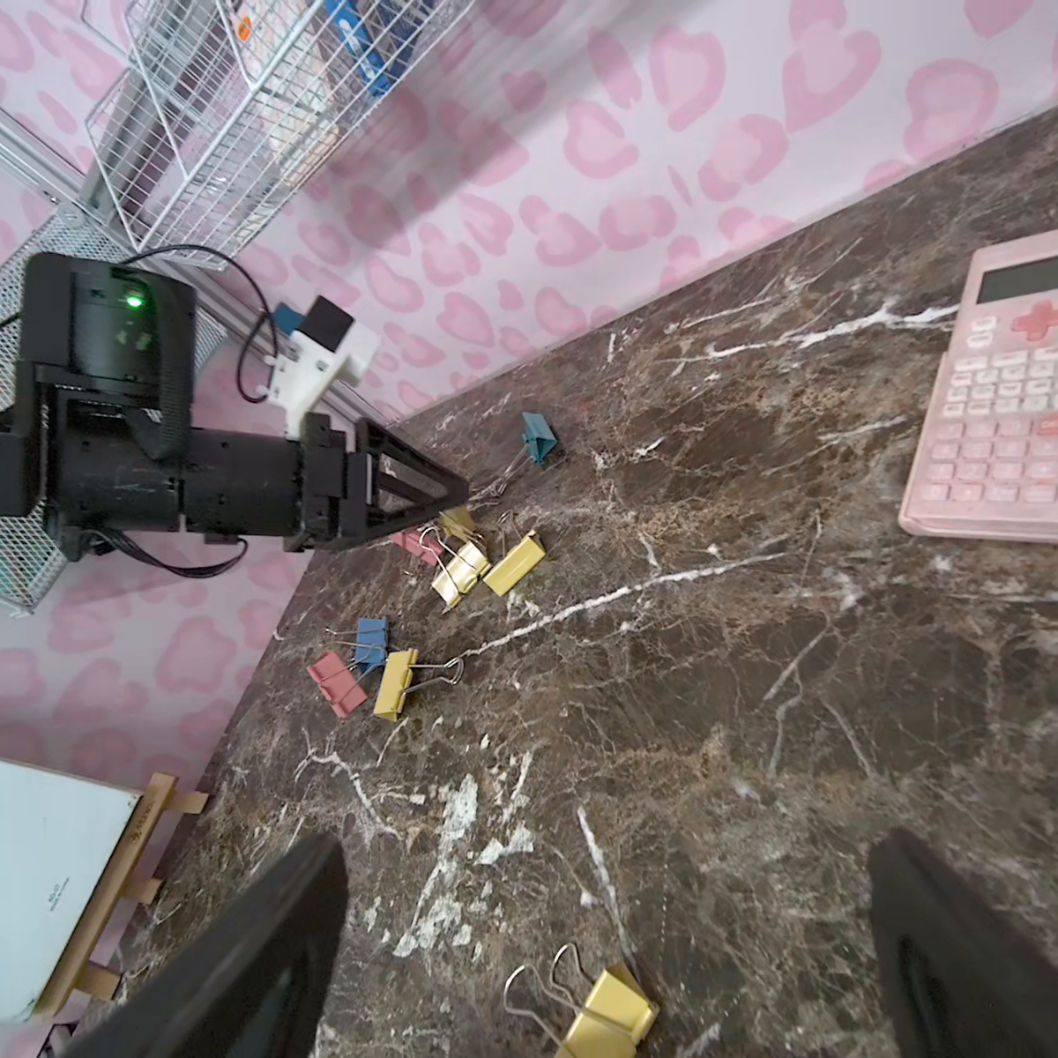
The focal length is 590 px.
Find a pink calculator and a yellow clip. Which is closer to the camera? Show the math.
Pink calculator: at (1035, 416), depth: about 25.9 cm
Yellow clip: at (524, 556), depth: about 46.3 cm
Compare the depths: 25.9 < 46.3
Closer: pink calculator
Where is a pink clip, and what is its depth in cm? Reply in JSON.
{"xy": [335, 681], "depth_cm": 51.6}
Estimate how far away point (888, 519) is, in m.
0.30
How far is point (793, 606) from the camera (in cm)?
30.7
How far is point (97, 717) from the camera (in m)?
0.66
